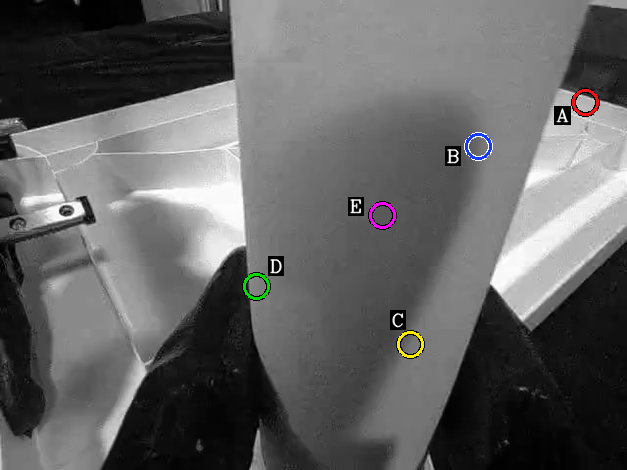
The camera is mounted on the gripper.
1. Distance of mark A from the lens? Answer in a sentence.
The distance from the camera to mark A is 35.7 centimetres.
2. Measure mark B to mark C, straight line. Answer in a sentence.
Mark C lies at a distance from mark B of about 3.2 centimetres.
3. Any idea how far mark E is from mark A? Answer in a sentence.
As the crow flies, mark E to mark A is 41.0 centimetres.
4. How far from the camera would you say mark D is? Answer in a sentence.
The estimated depth of mark D from the camera is 6.8 centimetres.
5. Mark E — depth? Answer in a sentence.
Mark E is at a depth of 5.1 centimetres.
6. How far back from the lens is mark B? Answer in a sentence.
Seen from the camera, mark B lies at a depth of 4.8 centimetres.
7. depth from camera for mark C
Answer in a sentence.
The depth at mark C is 6.2 centimetres.
